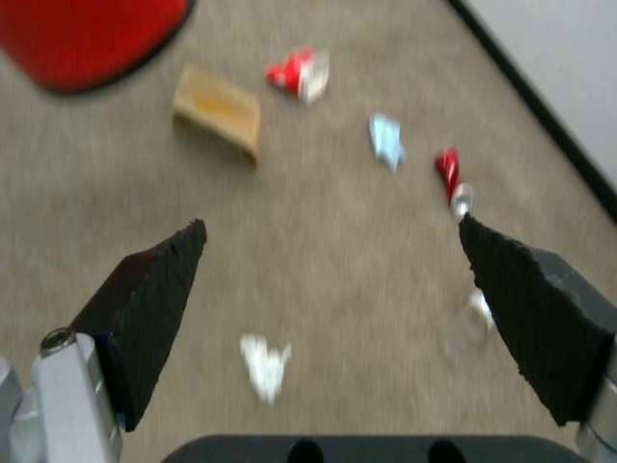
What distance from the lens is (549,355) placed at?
0.085 metres

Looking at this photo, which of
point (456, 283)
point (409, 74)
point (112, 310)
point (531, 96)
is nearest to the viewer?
point (112, 310)

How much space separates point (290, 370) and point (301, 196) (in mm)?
246

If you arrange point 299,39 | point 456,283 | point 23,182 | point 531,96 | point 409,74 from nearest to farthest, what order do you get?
1. point 23,182
2. point 456,283
3. point 299,39
4. point 409,74
5. point 531,96

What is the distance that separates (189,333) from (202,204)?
16.2 cm

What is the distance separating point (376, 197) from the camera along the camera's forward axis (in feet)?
2.206

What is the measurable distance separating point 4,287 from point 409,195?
0.702 m

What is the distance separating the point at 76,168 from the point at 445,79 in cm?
100.6

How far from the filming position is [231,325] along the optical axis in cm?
48.1

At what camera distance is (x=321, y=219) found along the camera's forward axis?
604 millimetres

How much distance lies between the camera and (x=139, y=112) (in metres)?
0.560

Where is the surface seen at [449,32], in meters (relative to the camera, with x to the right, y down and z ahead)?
(0.530, -0.565, 1.179)

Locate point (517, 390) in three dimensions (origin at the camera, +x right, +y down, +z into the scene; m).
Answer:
(0.404, 0.231, 0.606)

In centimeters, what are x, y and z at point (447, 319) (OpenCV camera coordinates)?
(27.6, 13.1, 62.4)

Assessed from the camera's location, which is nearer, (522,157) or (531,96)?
(522,157)

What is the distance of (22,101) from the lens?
0.514 metres

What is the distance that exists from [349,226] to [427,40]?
0.762 m

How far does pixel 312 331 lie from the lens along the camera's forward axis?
520mm

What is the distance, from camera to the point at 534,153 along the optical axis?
1014 mm

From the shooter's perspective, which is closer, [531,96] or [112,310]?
[112,310]

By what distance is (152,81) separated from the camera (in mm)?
599

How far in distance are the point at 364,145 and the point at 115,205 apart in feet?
1.652

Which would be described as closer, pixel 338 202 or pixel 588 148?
pixel 338 202
